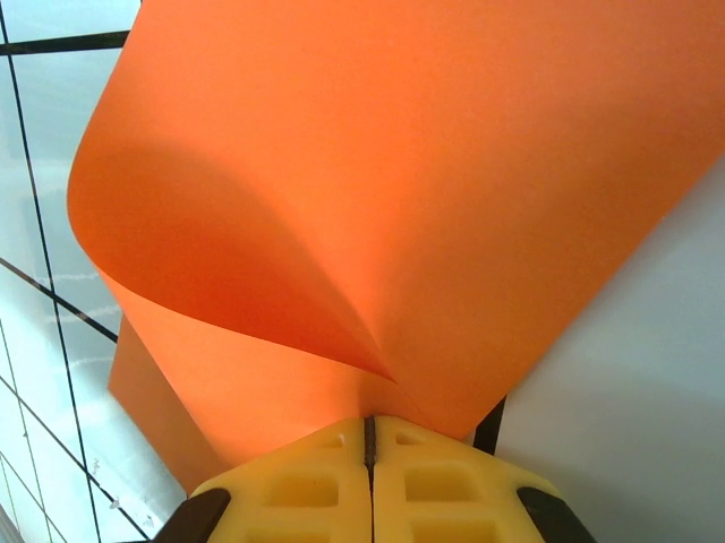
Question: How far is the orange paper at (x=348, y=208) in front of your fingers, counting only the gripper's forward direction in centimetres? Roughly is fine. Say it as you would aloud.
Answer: One centimetre

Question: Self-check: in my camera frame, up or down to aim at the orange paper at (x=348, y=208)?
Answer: Up

